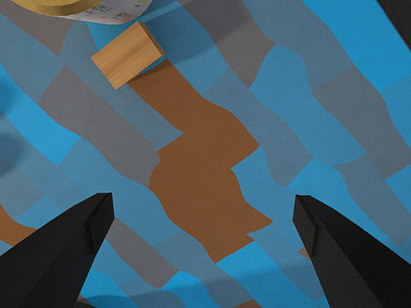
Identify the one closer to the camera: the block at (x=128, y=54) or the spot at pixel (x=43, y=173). The block at (x=128, y=54), it seems.
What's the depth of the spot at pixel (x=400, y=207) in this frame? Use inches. About 12.3in.
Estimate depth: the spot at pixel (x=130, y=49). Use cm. 23.3cm or so.
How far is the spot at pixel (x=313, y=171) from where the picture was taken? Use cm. It's 29.8cm away.
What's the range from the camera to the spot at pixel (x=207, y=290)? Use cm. About 34.4cm from the camera.
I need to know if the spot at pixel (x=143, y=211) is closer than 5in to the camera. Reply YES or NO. NO
